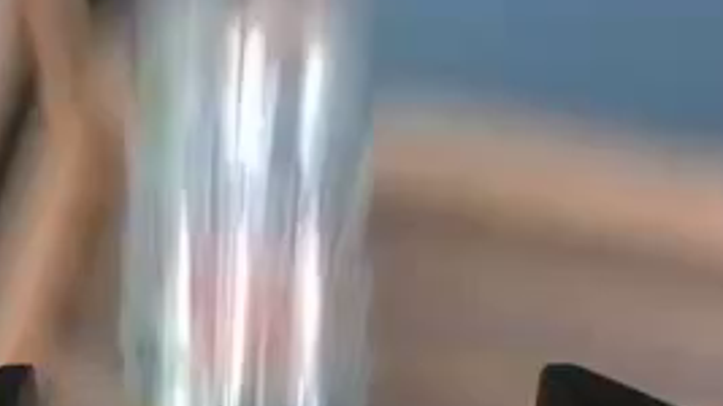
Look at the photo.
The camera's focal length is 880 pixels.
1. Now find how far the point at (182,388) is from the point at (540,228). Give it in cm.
13.3
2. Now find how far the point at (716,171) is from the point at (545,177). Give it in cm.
6.3
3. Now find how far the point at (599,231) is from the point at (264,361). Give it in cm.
13.0
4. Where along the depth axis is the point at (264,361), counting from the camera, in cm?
18.5
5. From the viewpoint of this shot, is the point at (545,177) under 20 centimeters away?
no
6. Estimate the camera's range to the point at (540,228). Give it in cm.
27.5
